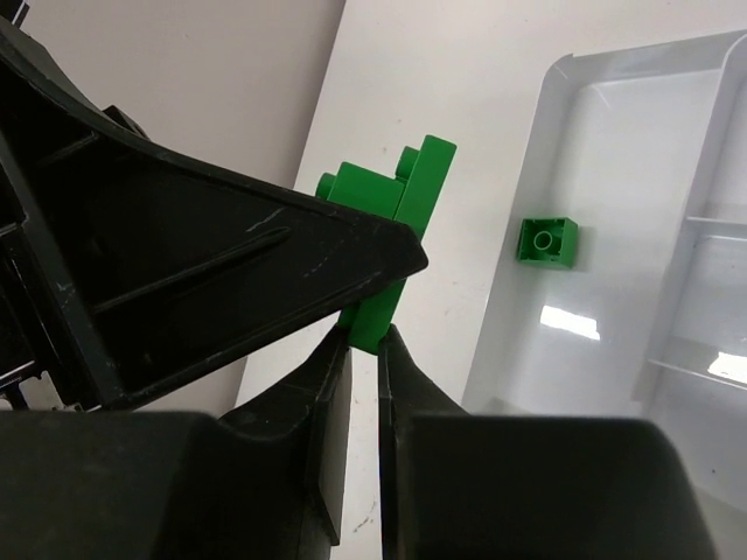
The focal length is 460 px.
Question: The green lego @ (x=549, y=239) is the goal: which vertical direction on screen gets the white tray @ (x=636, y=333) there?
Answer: Up

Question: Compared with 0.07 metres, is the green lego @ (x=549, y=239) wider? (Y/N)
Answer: N

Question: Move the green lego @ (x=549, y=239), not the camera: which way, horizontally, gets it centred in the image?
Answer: Left

